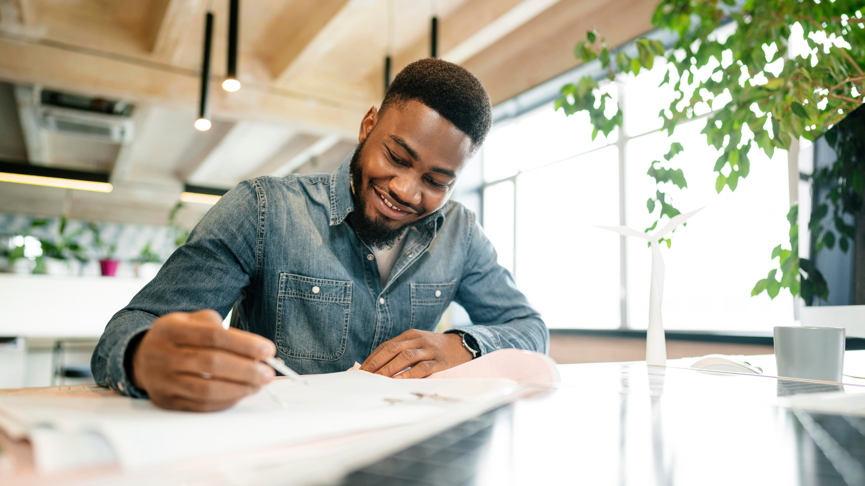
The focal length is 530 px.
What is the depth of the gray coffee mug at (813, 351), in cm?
87.2
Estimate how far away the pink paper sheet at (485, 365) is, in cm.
69.6
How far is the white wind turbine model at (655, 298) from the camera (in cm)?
108.3
